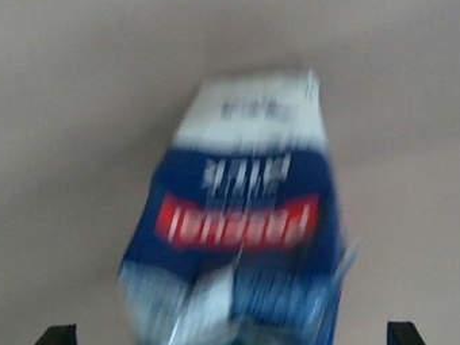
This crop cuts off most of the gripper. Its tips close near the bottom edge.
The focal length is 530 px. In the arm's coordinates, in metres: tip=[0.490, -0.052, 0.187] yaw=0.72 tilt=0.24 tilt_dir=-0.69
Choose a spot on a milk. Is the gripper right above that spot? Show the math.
Milk: pixel (236, 276)
Spot straight below the gripper: (232, 332)
Error right in the image ≈ 0.002 m
Error up in the image ≈ 0.024 m
Image right, in the arm's axes = (cos(yaw), sin(yaw)) = (cos(0.72), sin(0.72)) = (0.752, 0.659)
Image up, in the arm's axes = (-sin(yaw), cos(yaw)) = (-0.659, 0.752)
Move = error right × image right + error up × image up = 0.002 × (0.752, 0.659) + 0.024 × (-0.659, 0.752) = (-0.014, 0.019) m
Target = tip + move = (0.490, -0.052) + (-0.014, 0.019) = (0.476, -0.033) m
Distance to move = √((-0.014)² + 0.019²) = 0.024 m
Lined up (within 0.02 m)? 0.024 ≥ 0.02, so no
